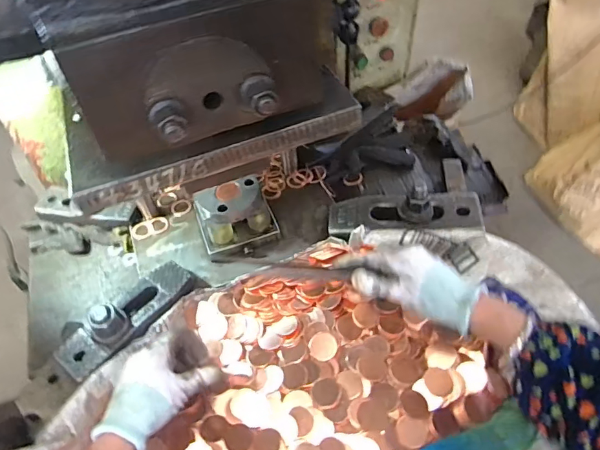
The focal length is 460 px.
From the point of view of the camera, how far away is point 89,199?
0.425 m

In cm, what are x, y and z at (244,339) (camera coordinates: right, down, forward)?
(-6.5, 13.5, 54.7)

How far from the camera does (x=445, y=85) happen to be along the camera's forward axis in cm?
135.0

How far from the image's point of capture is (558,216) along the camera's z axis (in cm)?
169.9

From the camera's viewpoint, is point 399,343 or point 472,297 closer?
point 472,297

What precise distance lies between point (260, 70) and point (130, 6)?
0.109m

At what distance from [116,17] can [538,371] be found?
0.431 m

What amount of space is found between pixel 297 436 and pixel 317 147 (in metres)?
0.419

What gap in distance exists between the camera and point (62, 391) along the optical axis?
524 millimetres

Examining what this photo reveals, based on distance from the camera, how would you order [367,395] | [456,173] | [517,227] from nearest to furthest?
1. [367,395]
2. [456,173]
3. [517,227]

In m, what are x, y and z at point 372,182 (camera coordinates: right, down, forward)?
(0.112, -0.067, 0.722)

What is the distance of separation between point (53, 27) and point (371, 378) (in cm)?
42.9

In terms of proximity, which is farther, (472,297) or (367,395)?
(367,395)

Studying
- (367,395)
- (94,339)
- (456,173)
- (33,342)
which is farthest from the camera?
(456,173)

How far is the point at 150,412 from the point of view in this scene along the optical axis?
426 millimetres

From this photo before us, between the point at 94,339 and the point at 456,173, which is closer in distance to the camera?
the point at 94,339

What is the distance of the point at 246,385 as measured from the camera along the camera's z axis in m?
0.506

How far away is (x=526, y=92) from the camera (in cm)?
210.1

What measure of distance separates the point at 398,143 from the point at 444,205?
0.192 meters

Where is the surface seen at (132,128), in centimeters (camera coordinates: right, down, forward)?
(-14.2, -8.2, 39.2)

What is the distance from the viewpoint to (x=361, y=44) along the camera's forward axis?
0.974m

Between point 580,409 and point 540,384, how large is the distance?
32 mm

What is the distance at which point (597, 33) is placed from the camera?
168.8 centimetres
